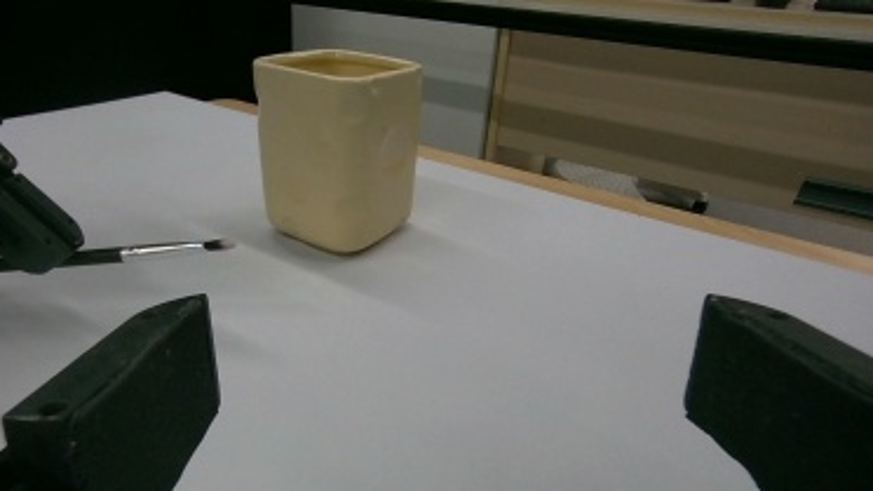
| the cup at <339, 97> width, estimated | 9.6 cm. |
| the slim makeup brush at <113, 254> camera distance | 24.2 cm. |
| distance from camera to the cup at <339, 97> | 26.8 cm. |
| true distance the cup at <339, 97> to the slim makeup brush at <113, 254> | 13.6 cm. |
